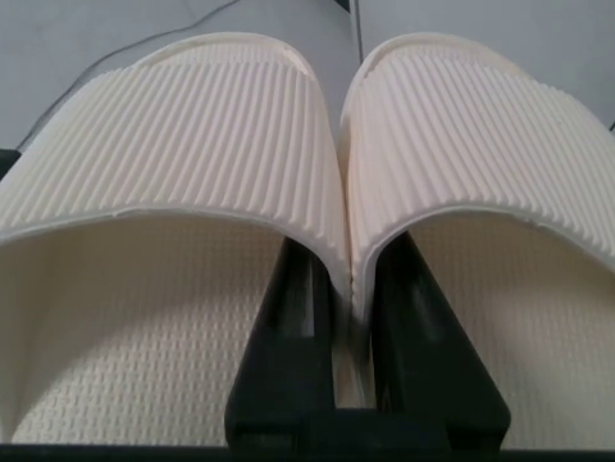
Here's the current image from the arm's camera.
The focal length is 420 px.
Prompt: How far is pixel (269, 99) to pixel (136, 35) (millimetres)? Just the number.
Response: 1198

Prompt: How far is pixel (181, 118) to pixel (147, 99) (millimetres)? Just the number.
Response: 18

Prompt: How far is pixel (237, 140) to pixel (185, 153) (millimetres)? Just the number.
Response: 14

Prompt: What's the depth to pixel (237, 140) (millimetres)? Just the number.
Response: 111

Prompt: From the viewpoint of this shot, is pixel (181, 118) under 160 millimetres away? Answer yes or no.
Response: Yes

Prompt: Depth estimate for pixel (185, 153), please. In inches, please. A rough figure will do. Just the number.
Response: 4

